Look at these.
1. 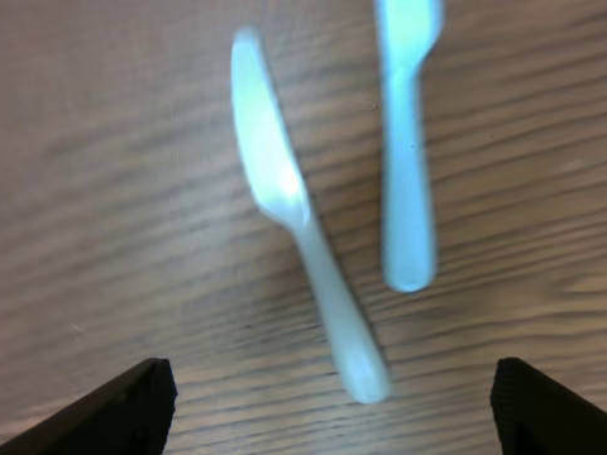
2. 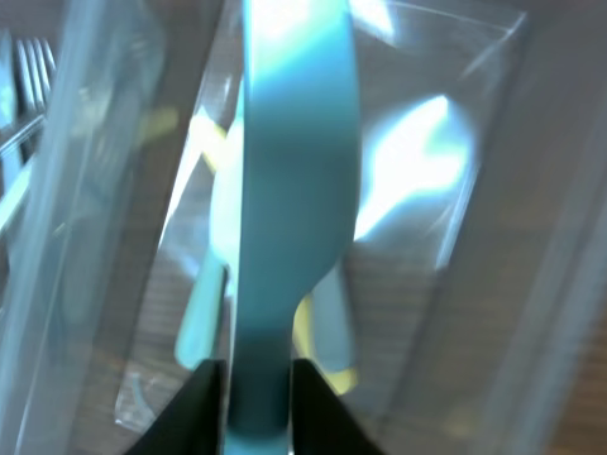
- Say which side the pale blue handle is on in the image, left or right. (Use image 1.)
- right
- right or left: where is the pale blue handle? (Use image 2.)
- left
